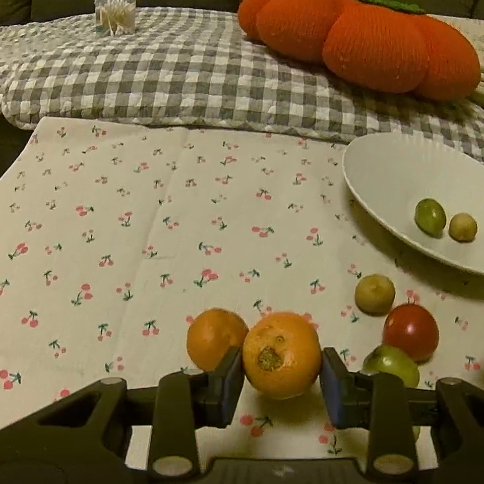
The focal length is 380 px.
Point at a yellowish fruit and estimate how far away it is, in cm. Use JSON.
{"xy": [375, 291], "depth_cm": 24.6}
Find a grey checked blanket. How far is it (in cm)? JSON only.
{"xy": [187, 68], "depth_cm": 38.6}
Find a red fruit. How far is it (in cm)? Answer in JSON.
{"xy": [412, 329], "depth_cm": 22.0}
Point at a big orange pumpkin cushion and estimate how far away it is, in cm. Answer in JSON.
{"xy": [378, 47], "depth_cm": 36.4}
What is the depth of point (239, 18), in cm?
45.9
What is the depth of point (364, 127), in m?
0.412
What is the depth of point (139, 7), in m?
0.686
